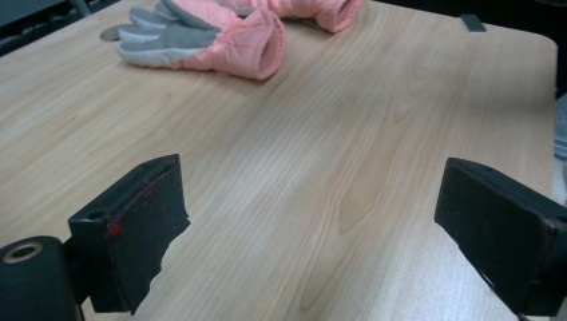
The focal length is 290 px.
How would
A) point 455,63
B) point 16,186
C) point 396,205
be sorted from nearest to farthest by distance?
point 396,205, point 16,186, point 455,63

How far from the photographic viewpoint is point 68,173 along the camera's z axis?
0.247m

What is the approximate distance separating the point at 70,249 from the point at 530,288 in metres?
0.100

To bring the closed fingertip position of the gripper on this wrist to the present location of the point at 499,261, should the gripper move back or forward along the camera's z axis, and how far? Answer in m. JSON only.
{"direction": "back", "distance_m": 0.042}

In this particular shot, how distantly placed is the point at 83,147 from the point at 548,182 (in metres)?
0.395

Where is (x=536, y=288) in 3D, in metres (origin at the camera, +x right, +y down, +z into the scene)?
(0.056, 0.028, 0.063)

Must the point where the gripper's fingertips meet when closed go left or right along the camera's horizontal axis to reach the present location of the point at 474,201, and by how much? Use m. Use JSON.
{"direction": "right", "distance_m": 0.043}

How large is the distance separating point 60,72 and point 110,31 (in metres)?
0.102

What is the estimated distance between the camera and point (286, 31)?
1.271ft

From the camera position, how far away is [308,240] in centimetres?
20.3

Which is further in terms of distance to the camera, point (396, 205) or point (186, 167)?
point (186, 167)

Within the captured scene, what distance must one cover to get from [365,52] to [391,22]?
3.54 inches

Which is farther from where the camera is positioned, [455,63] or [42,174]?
[455,63]

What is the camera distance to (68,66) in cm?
35.3

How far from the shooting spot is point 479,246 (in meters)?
0.078

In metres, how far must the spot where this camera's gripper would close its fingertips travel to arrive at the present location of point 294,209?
0.109

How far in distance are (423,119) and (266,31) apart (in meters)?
0.178

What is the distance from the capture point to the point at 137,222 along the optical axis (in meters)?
0.068

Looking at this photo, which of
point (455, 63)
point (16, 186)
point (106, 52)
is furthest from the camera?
point (106, 52)

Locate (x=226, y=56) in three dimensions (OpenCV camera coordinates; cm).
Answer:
(-5.9, -10.8, 30.0)

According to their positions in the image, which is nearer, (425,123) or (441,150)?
(441,150)

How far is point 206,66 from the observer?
0.316 metres

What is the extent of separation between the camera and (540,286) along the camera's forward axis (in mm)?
63

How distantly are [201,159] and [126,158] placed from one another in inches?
2.68

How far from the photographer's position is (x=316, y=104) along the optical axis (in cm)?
29.2

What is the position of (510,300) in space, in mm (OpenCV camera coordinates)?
(54, 33, 69)

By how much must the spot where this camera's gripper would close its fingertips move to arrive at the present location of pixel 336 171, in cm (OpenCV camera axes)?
(3.4, 0.2, 12.6)
